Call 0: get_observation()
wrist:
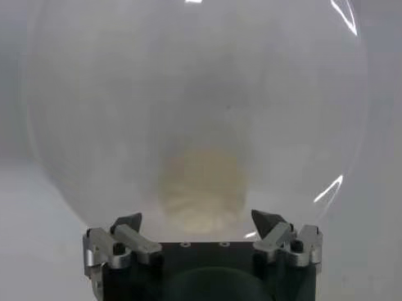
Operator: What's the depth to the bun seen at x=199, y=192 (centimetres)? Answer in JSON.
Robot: {"estimate_cm": 25.8}
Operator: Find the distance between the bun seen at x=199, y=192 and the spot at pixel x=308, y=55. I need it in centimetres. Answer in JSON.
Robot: {"estimate_cm": 17.6}
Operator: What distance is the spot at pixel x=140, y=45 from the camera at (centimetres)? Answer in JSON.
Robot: {"estimate_cm": 23.1}
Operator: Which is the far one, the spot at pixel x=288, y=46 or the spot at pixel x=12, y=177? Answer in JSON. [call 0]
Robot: {"estimate": "spot at pixel x=288, y=46"}
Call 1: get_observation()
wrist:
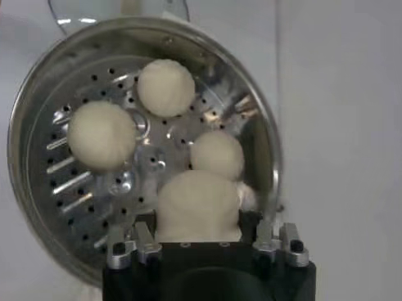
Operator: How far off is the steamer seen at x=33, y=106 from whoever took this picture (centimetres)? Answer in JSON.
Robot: {"estimate_cm": 25.8}
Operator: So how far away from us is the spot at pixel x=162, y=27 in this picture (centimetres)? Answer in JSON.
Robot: {"estimate_cm": 30.9}
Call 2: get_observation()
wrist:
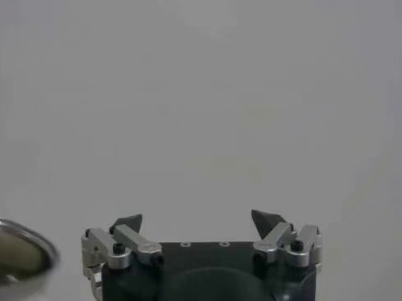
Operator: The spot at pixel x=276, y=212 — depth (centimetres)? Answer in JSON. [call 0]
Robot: {"estimate_cm": 28.7}
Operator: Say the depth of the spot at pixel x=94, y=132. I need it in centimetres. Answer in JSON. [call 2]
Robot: {"estimate_cm": 63.1}
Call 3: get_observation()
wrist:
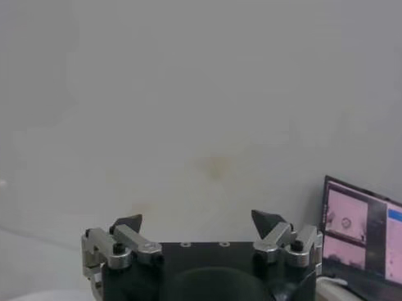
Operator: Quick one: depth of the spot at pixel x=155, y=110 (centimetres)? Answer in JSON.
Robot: {"estimate_cm": 73.1}
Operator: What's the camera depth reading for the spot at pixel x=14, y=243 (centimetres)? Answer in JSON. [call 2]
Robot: {"estimate_cm": 40.2}
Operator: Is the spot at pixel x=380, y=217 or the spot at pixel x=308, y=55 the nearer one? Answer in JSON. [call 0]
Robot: {"estimate": "spot at pixel x=308, y=55"}
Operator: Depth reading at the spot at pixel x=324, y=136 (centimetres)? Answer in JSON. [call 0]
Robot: {"estimate_cm": 29.6}
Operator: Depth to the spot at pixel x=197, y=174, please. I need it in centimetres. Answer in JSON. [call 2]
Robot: {"estimate_cm": 63.8}
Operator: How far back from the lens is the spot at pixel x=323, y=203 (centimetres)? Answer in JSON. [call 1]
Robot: {"estimate_cm": 53.4}
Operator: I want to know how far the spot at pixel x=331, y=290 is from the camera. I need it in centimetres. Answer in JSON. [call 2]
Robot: {"estimate_cm": 58.2}
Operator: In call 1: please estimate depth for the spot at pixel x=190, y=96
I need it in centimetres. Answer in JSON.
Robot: {"estimate_cm": 34.6}
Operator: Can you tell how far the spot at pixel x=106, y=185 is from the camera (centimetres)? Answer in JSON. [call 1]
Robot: {"estimate_cm": 30.8}
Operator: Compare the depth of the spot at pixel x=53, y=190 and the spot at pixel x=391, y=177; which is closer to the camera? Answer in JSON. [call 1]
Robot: {"estimate": "spot at pixel x=53, y=190"}
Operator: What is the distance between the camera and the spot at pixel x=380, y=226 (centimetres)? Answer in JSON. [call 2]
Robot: {"estimate_cm": 60.1}
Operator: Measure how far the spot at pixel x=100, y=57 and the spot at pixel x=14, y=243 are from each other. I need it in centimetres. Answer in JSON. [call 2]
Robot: {"estimate_cm": 44.3}
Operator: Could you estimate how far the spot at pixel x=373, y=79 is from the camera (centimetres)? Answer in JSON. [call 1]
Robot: {"estimate_cm": 49.8}
